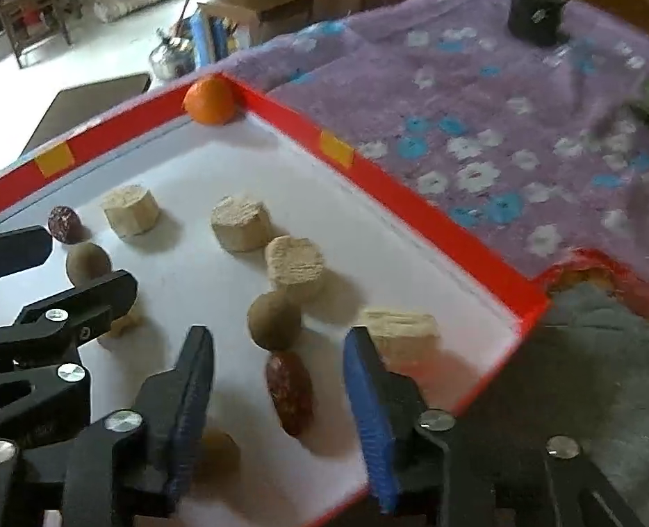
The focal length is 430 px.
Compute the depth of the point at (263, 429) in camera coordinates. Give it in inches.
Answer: 6.0
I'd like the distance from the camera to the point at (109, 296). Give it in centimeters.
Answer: 14.0
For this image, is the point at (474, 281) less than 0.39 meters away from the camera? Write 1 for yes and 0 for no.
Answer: 1
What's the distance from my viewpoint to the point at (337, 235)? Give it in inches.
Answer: 8.3
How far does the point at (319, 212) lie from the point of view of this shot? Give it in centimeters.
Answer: 22.1
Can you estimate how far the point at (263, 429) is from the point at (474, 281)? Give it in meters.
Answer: 0.110
